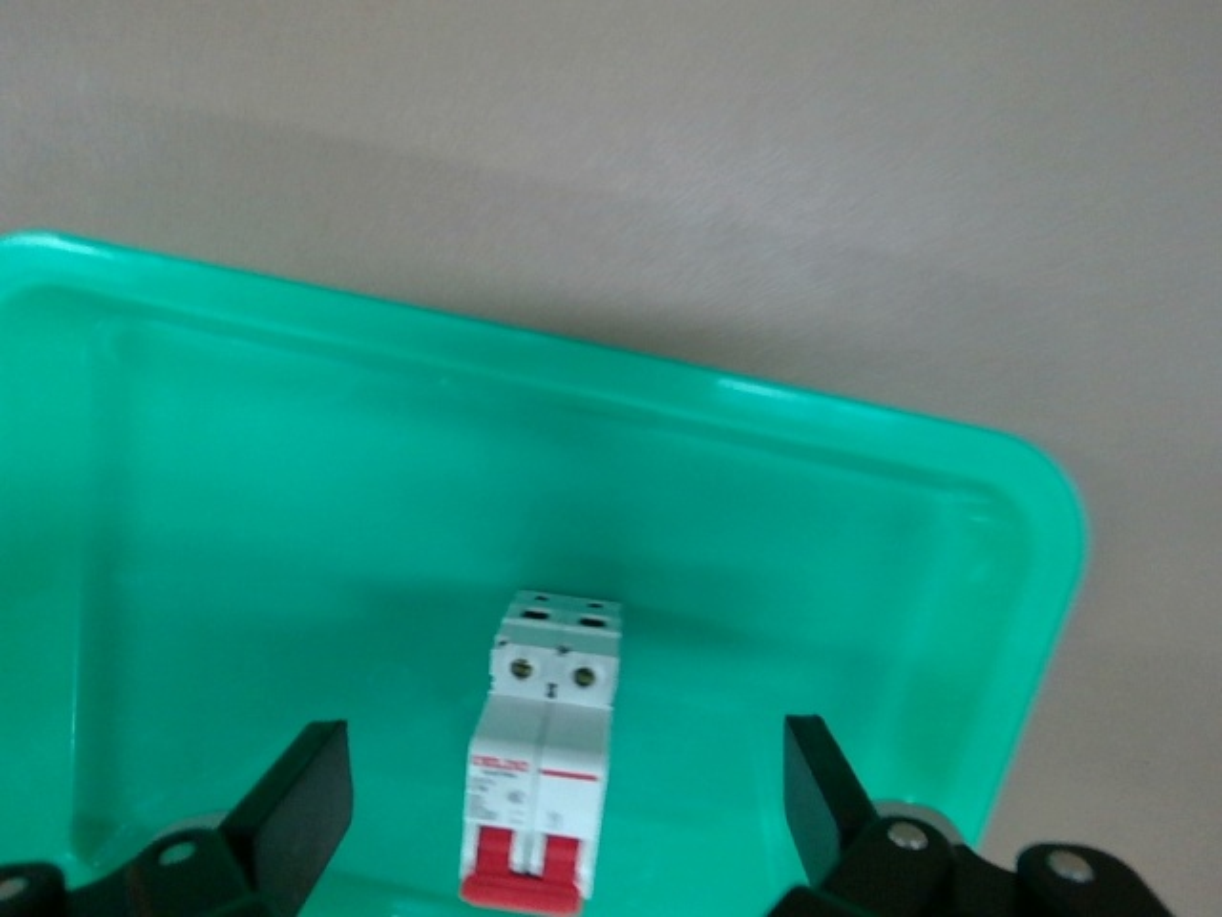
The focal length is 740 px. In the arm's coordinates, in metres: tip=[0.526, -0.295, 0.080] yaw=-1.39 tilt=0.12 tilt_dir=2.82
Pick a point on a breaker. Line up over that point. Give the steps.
Breaker: at (545, 767)
Going straight down, the gripper lands at: (585, 637)
Gap right in the picture ≈ -0.008 m
Gap up in the picture ≈ -0.021 m
Picture right, in the arm's axes = (cos(yaw), sin(yaw)) = (cos(-1.39), sin(-1.39)) = (0.180, -0.984)
Picture up, in the arm's axes = (-sin(yaw), cos(yaw)) = (0.984, 0.180)
Move = gap right × picture right + gap up × picture up = -0.008 × (0.180, -0.984) + (-0.021) × (0.984, 0.180) = (-0.022, 0.004) m
Goal = tip + move = (0.526, -0.295) + (-0.022, 0.004) = (0.504, -0.291) m
Length of the move = √((-0.022)² + 0.004²) = 0.022 m
Lined up already (within 0.02 m)? 0.022 ≥ 0.02, so no
